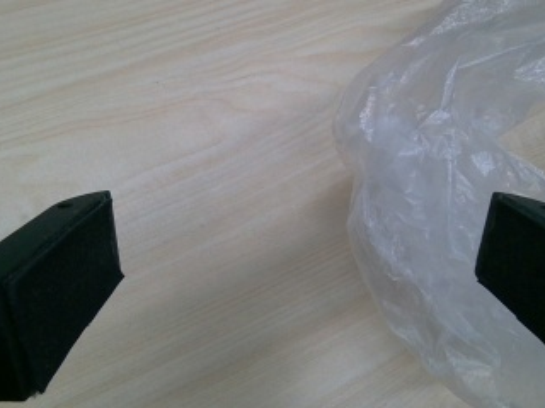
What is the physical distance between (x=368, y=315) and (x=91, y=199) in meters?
0.128

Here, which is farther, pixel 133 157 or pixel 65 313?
pixel 133 157

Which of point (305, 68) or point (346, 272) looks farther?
point (305, 68)

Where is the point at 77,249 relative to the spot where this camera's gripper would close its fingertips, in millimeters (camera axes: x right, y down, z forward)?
(-50, 7, -35)

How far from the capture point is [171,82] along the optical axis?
19.1 centimetres

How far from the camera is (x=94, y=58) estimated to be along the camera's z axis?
191mm

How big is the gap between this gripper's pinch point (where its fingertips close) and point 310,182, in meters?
0.072

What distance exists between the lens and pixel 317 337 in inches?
6.32

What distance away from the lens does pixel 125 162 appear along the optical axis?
0.176 meters

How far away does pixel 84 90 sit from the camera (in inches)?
7.28

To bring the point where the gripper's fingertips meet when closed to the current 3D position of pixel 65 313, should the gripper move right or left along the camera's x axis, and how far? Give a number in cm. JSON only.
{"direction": "left", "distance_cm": 5.1}

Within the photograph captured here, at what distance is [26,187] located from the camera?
0.549 ft

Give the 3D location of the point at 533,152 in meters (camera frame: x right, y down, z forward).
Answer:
(0.142, -0.028, 0.200)

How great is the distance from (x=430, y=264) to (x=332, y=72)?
0.371 ft

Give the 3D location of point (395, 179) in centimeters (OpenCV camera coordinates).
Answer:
(6.1, -1.2, 18.2)

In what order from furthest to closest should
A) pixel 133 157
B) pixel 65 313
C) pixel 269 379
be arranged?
pixel 133 157, pixel 269 379, pixel 65 313

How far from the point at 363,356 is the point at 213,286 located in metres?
0.072

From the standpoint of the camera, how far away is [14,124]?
17.6 cm

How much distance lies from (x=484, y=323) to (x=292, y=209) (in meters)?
0.100

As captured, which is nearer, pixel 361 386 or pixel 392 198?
pixel 361 386

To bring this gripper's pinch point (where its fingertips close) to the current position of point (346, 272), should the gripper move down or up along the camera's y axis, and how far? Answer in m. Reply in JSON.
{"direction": "down", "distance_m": 0.030}

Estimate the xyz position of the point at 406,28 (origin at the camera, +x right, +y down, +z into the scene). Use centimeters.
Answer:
(7.9, -10.4, 21.8)

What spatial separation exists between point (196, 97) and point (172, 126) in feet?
0.067

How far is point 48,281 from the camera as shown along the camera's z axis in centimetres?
6.8

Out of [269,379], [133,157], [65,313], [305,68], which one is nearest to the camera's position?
[65,313]

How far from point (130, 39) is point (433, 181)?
17.4 cm

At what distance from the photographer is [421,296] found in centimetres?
16.6
